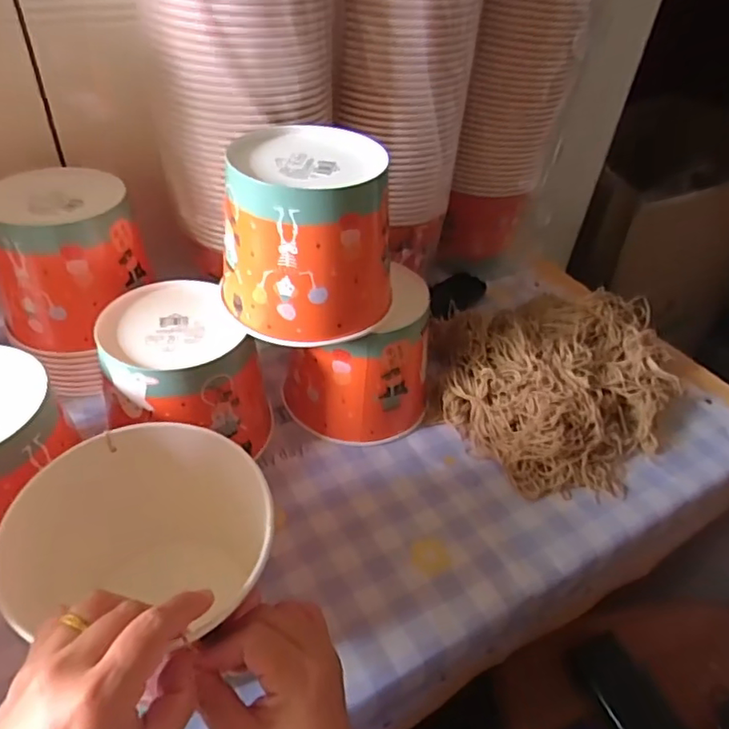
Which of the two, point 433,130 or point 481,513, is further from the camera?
point 433,130

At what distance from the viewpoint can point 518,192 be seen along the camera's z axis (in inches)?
31.21

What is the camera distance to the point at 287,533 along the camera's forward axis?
0.515 meters

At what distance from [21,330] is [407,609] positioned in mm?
467

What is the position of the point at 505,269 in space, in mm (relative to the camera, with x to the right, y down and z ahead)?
(205, -138, 845)

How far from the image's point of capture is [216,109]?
521 millimetres

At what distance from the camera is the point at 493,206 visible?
796 mm

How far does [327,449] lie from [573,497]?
0.247m

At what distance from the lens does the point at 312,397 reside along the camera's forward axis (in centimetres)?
58.3

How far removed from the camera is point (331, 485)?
55.4 centimetres

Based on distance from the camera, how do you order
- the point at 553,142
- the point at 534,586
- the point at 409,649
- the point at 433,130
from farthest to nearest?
the point at 553,142 > the point at 433,130 > the point at 534,586 > the point at 409,649

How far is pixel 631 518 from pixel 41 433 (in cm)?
52.5

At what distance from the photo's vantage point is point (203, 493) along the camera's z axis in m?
0.444

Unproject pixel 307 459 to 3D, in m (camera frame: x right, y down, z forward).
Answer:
(-0.057, 0.095, 0.579)

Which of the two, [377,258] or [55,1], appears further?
[55,1]

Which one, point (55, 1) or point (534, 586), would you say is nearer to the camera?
point (534, 586)

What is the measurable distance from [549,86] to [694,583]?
73.3 centimetres

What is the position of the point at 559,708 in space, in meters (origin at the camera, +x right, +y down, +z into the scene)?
(0.229, 0.405, 0.682)

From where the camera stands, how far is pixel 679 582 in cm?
87.9

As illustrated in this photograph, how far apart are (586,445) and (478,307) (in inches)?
11.51

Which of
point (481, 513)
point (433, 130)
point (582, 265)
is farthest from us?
point (582, 265)

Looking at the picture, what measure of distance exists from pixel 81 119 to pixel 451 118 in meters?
0.475

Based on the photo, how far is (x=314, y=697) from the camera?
306mm
